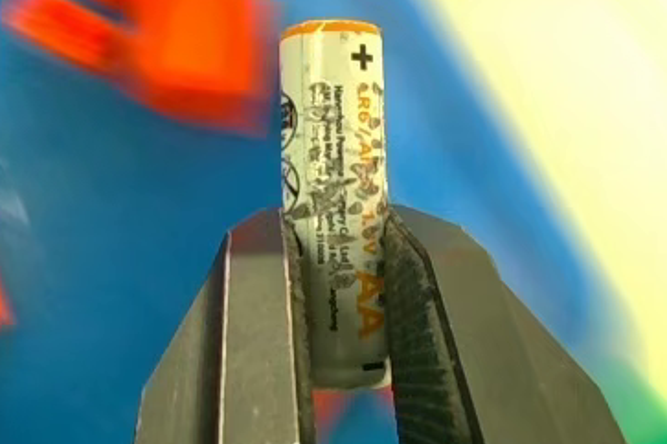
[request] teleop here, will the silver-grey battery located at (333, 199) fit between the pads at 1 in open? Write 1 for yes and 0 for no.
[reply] 1
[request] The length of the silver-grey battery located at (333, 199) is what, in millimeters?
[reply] About 47 mm.
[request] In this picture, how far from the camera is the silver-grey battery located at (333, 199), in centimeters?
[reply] Roughly 9 cm.
